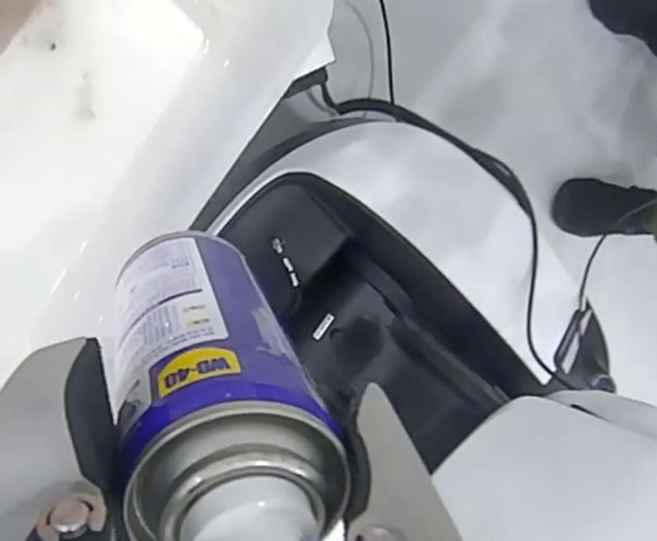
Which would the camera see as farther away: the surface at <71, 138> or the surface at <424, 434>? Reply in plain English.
The surface at <424, 434> is the more distant one.

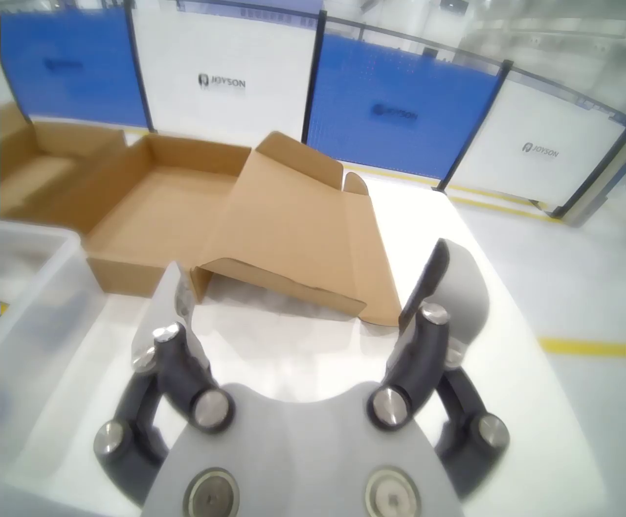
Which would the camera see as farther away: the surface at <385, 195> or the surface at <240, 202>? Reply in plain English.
The surface at <385, 195> is the more distant one.

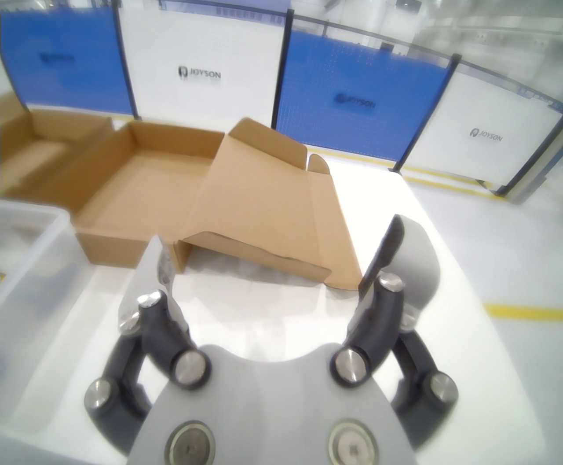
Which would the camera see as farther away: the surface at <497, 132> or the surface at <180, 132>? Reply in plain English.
The surface at <497, 132> is the more distant one.

